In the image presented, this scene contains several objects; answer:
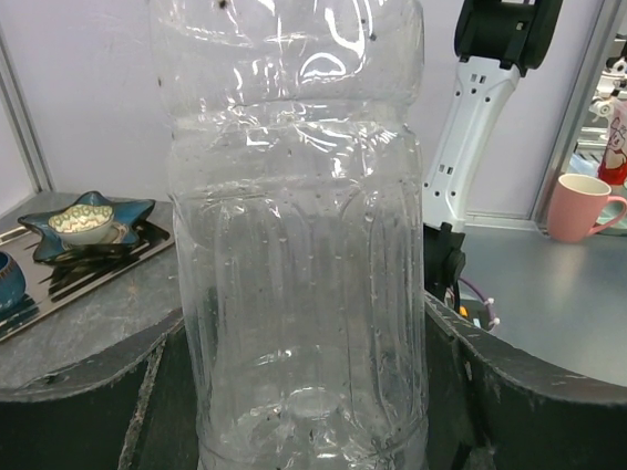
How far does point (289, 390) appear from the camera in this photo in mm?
103

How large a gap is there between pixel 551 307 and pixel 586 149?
625 millimetres

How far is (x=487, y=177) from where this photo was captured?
80.2 centimetres

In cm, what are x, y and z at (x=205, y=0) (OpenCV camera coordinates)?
(-2.5, -5.5, 10.2)

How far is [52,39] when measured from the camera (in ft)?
2.55

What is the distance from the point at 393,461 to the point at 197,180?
0.08m

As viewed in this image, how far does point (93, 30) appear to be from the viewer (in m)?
0.76

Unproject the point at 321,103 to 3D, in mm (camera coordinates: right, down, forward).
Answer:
(2, -30, 99)

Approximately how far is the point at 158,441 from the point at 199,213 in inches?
1.95

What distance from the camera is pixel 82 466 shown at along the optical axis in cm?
6.2

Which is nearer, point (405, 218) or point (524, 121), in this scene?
point (405, 218)

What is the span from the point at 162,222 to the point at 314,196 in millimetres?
759

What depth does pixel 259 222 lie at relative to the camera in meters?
0.10

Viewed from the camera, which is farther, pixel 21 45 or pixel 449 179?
pixel 21 45

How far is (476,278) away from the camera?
2.222 ft

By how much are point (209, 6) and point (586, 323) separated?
0.66 m

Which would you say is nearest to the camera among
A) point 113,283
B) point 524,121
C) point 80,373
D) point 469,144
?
point 80,373

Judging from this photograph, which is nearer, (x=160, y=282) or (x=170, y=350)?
(x=170, y=350)

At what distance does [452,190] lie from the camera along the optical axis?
0.50 meters

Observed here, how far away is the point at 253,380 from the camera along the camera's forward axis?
104 mm

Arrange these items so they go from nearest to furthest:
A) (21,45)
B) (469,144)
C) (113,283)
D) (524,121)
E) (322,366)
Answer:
(322,366) < (469,144) < (113,283) < (524,121) < (21,45)

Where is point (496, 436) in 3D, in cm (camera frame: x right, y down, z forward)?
(3.2, 3.5, 7.4)

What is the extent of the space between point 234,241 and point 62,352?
54.2cm
